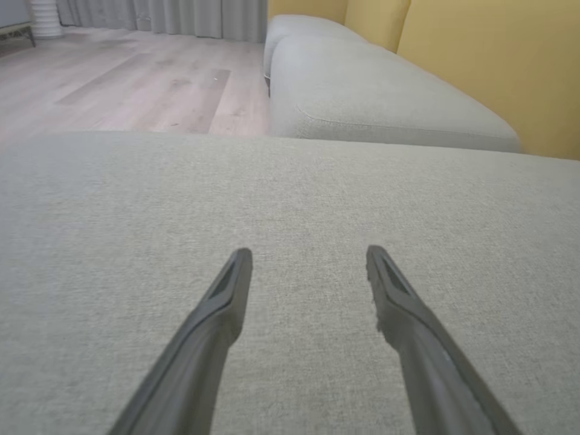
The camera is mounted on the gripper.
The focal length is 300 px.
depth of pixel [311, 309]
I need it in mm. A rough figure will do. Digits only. 181
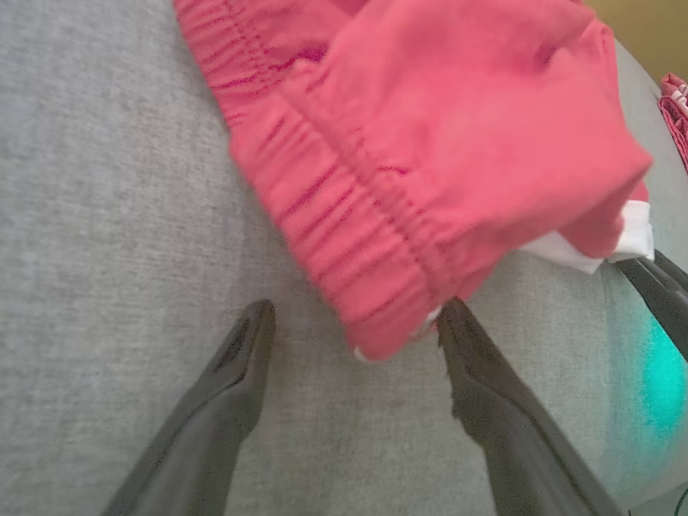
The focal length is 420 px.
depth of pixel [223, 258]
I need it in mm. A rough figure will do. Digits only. 107
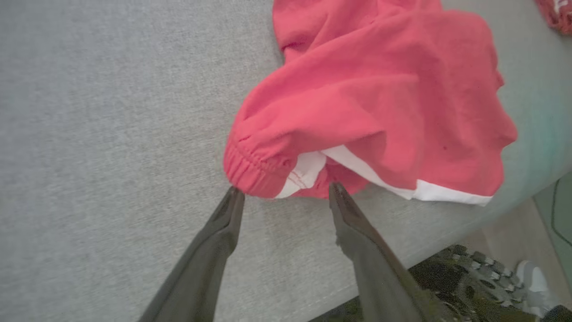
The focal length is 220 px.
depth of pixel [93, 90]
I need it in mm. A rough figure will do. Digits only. 142
